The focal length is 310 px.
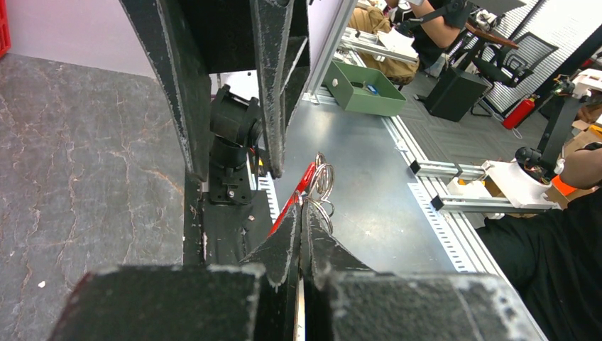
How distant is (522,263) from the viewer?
30.03 inches

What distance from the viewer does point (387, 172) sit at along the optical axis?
0.73 metres

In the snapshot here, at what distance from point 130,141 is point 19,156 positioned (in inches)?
5.77

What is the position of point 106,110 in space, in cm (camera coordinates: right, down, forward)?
(-36.6, -11.2, 55.9)

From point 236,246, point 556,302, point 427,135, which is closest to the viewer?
point 236,246

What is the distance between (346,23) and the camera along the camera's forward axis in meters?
0.73

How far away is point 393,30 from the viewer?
130.6 centimetres

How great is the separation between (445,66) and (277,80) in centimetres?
414.6

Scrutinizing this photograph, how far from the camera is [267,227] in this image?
1.646ft

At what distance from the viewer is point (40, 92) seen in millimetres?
535

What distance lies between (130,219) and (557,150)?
0.93 m

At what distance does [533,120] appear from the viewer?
3.95 metres

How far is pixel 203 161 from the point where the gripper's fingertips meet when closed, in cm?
5.5

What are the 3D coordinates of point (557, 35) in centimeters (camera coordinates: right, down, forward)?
(264.5, -142.2, 319.1)

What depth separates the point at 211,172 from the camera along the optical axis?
532mm

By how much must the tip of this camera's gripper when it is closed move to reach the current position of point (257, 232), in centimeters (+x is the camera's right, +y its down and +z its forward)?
(-7.6, 7.9, 34.0)

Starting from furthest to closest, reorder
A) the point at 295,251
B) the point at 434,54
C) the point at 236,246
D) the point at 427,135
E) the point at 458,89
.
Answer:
the point at 458,89
the point at 427,135
the point at 434,54
the point at 236,246
the point at 295,251

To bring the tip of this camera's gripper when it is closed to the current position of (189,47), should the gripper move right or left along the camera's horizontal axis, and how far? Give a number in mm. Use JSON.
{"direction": "left", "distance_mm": 57}

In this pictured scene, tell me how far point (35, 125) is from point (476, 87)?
3259mm

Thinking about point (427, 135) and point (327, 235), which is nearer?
point (327, 235)

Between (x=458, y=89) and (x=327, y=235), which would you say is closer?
(x=327, y=235)

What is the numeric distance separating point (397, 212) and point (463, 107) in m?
2.87

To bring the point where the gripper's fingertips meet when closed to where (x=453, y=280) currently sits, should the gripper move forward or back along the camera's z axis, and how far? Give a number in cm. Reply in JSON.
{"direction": "back", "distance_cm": 11.6}

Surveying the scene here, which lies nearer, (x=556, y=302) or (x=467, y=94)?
(x=556, y=302)

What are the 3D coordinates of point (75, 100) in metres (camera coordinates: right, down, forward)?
(-0.416, -0.128, 0.549)

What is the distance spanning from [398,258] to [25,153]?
2.039 ft

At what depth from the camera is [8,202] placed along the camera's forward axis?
15.49 inches
